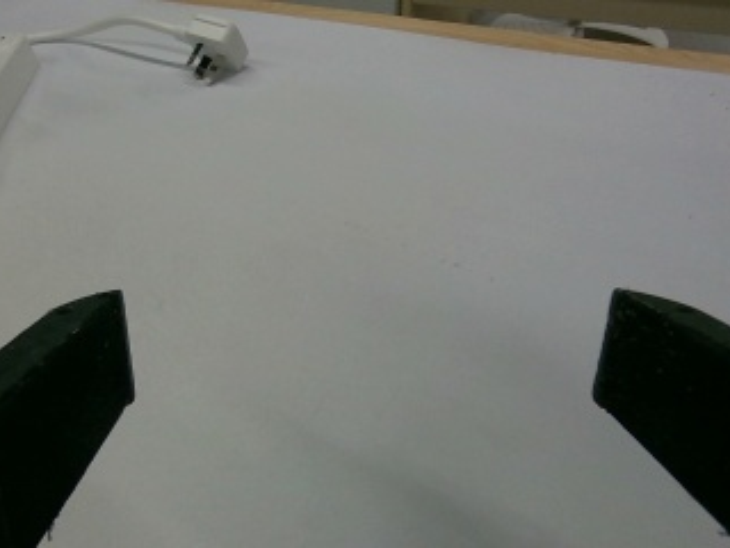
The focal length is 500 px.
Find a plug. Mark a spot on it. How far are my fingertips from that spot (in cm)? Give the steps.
Where the fingertips would meet: pixel (355, 302), depth ≈ 11.2 cm
Plug: pixel (215, 37), depth ≈ 32.1 cm
Ahead = object depth - fingertip depth = 32.1 - 11.2 = 20.9 cm
Right of the fingertips ≈ -7.4 cm
Down from the fingertips ≈ -16.0 cm
Distance = sqrt(ahead^2 + right^2 + down^2) = sqrt(20.9^2 + (-7.4)^2 + (-16.0)^2) = 27.3 cm
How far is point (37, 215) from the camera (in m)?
0.240
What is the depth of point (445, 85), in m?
0.313
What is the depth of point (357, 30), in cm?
39.8
